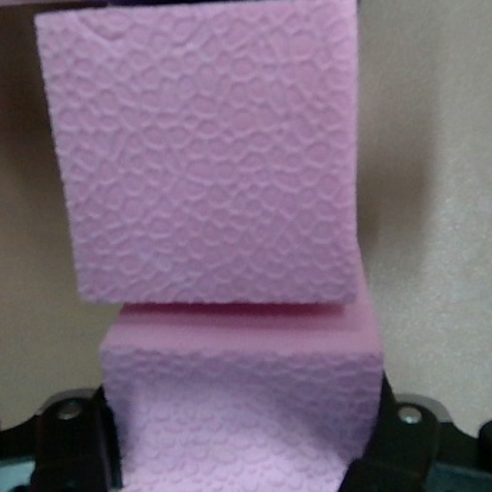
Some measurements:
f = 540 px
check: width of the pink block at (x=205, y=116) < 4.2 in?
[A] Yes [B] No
[A] Yes
